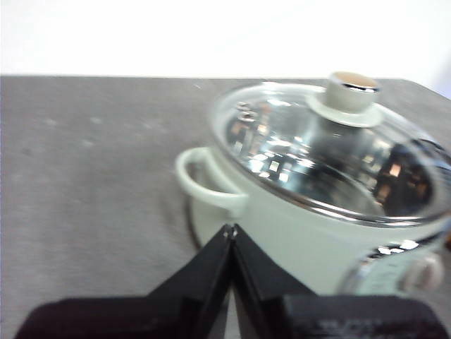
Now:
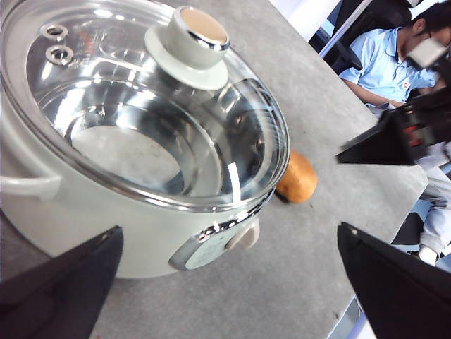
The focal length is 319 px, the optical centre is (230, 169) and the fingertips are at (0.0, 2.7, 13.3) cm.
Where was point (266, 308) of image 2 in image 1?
out of view
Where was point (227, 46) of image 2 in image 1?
[378, 90]
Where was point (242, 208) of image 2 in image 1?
[412, 230]
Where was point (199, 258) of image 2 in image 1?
[368, 287]
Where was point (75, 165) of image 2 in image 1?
[260, 183]
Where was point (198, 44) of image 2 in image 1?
[352, 90]
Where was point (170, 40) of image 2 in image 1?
[328, 98]
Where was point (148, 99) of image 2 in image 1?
[307, 167]
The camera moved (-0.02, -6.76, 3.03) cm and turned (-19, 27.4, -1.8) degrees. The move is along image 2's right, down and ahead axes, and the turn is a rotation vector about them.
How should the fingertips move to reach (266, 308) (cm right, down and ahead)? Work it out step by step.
Same point in image 1: out of view, so can't triangulate
Estimated depth ≈ 35.3 cm
Right of the camera = (x - centre x) * depth / focal length = (266 - 230) * 35.3 / 319 = 4.0 cm
Down from the camera = (y - centre y) * depth / focal length = (308 - 169) * 35.3 / 319 = 15.4 cm
From the fingertips = (right, down, depth) - fingertips = (4.0, 15.4, 35.3) - (0.0, 2.7, 13.3) = (4.0, 12.7, 22.0) cm
Between the fingers? no
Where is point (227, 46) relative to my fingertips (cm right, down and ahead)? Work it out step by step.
Same point in image 1: (378, 90)
Lens distortion: small
With the camera's turn undone = (378, 90) rotated by (19, -27.4, 1.8) degrees = (227, -20)
Parallax in y = -20 - 46 = -66 px
Pixels from centre = -20 - 169 = -189 px
Depth = (focal length * move down - pixels from centre * move ahead) / parallax = (319 * (-6.76) - (-189) * 3.03) / (-66) = (-2156.44 - (-572.67)) / (-66) = -1583.77 / (-66) = 24.0 cm
Right of the camera = (x - centre x) * depth / focal length = (227 - 230) * 24.0 / 319 = -0.2 cm
Down from the camera = (y - centre y) * depth / focal length = (46 - 169) * 24.0 / 319 = -9.3 cm
From the fingertips = (right, down, depth) - fingertips = (-0.2, -9.3, 24.0) - (0.0, 2.7, 13.3) = (-0.2, -12.0, 10.7) cm
Between the fingers? no
